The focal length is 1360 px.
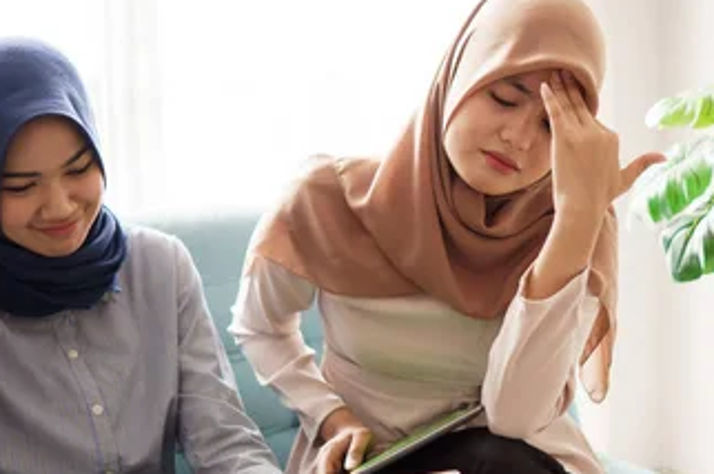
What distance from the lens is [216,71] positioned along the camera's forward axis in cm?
292

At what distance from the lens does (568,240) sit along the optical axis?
175 cm

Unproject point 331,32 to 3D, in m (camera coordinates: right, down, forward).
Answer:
(-0.06, -0.46, 3.04)

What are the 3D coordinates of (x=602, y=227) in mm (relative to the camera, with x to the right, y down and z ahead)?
(347, -14, 1912)

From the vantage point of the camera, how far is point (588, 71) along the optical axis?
6.00 feet

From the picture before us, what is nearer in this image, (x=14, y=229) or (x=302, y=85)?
(x=14, y=229)

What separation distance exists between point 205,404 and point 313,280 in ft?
0.75

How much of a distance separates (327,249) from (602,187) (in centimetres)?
40

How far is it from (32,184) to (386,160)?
509 mm

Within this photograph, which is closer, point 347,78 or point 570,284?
point 570,284

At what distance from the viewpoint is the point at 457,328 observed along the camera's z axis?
1919 millimetres

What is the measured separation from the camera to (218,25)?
9.53 ft

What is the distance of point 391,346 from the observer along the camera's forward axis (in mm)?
1924

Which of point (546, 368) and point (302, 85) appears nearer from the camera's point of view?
point (546, 368)

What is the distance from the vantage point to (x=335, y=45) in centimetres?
305

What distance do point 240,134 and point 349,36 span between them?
34cm

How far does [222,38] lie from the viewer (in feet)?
9.56

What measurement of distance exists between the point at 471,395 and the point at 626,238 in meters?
1.64

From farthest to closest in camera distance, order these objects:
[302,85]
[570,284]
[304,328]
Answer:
[302,85] → [304,328] → [570,284]

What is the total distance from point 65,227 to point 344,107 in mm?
1386

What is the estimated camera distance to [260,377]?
76.8 inches

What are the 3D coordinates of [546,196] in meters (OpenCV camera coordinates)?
(0.27, -0.06, 1.95)

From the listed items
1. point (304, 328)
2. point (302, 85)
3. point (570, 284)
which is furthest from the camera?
point (302, 85)
